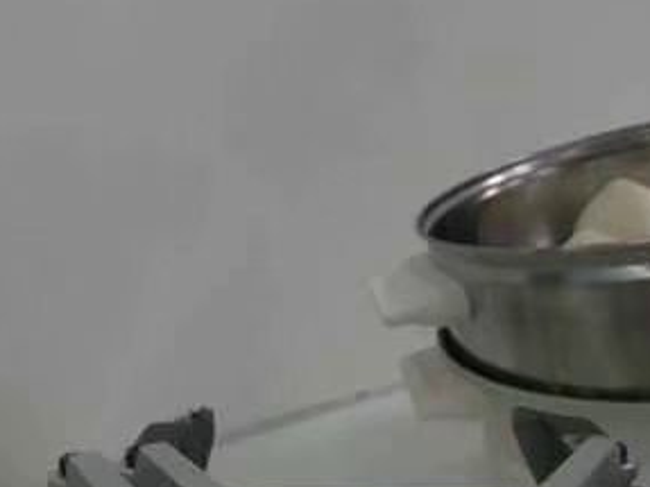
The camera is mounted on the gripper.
Prompt: In terms of distance to the camera, which is greater: the spot at x=7, y=26 or the spot at x=447, y=198?
Response: the spot at x=7, y=26

Prompt: What's the range from the camera to the spot at x=80, y=286?
Response: ~71 centimeters

Prompt: Quick one: the spot at x=406, y=463 or the spot at x=100, y=259, which is farther out from the camera?
Response: the spot at x=100, y=259

